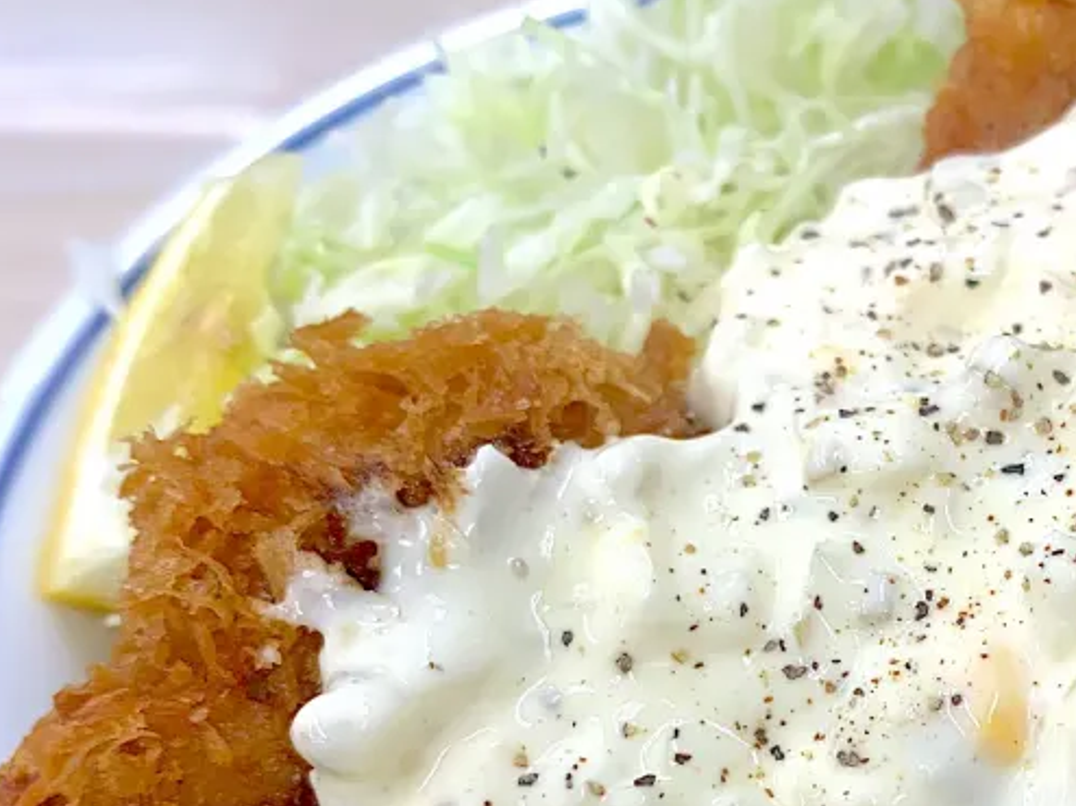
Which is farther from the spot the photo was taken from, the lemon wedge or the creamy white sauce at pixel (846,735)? The lemon wedge, it's more distant.
